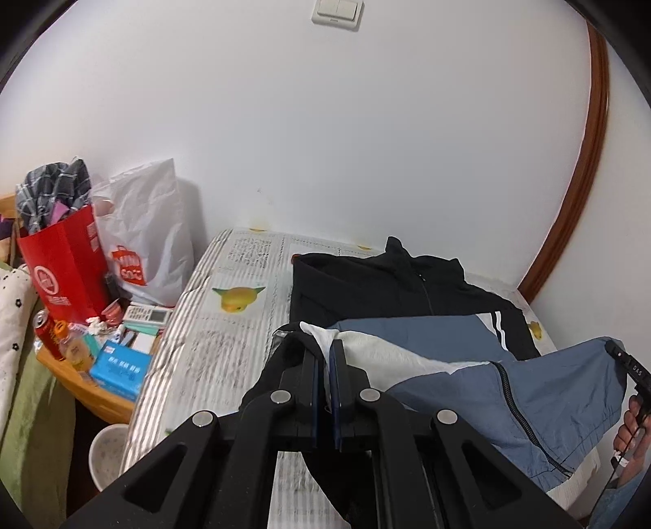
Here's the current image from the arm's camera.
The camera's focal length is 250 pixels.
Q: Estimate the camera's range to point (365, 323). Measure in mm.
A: 373 millimetres
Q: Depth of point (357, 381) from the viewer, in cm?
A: 8.7 centimetres
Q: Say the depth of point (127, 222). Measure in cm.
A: 35.9 centimetres
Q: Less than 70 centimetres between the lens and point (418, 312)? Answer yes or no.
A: Yes
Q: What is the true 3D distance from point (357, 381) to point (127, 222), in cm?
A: 48.8 centimetres
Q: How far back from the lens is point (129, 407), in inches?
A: 12.7 inches
